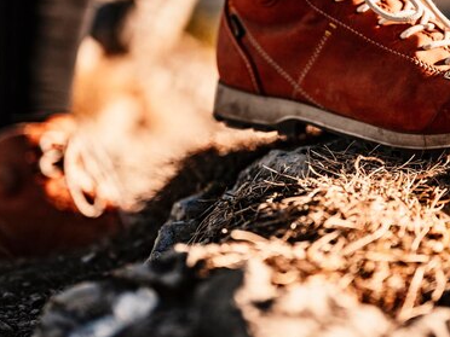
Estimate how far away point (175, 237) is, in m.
0.701
